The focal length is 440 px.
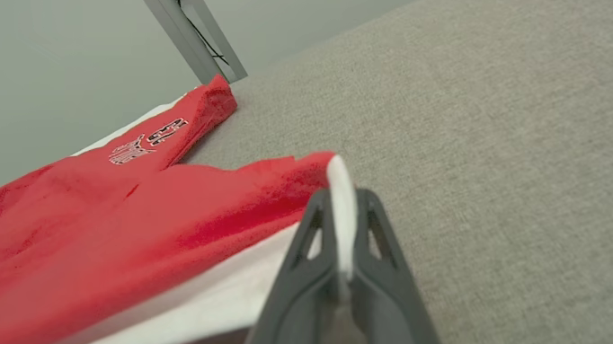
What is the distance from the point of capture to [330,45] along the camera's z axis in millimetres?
368

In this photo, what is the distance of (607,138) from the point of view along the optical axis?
161mm

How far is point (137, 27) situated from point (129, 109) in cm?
13.3

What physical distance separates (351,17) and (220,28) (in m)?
0.199

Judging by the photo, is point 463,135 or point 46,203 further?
point 46,203

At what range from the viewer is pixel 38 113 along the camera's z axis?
2.387ft

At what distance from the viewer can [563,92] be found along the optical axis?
0.627ft

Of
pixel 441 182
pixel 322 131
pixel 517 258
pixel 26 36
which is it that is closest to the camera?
pixel 517 258

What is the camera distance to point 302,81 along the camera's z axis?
0.327 meters

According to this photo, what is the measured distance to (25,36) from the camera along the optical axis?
66.3cm

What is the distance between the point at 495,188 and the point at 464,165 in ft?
0.065

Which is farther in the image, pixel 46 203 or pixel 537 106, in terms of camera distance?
pixel 46 203

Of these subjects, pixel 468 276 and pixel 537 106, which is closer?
pixel 468 276

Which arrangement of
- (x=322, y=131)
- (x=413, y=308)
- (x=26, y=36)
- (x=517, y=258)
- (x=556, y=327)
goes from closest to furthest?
(x=413, y=308)
(x=556, y=327)
(x=517, y=258)
(x=322, y=131)
(x=26, y=36)

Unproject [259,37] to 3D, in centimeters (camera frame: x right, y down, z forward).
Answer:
(-7.2, -20.8, 69.2)

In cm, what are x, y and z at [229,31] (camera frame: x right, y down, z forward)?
(-11.6, -21.3, 68.5)

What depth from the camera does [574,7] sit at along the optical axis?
0.242m

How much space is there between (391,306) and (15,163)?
2.824 feet

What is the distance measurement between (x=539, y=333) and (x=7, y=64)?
2.568 feet

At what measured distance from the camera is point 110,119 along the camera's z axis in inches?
29.24

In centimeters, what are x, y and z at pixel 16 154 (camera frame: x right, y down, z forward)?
(-47.7, -2.8, 76.6)

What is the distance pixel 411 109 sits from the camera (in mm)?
231

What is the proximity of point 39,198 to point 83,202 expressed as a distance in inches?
2.10
